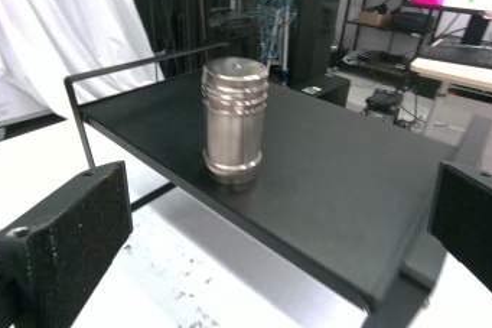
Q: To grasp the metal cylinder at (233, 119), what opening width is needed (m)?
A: 0.037
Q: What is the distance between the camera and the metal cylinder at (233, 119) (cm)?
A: 19.3
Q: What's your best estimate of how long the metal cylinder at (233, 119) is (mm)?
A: 89
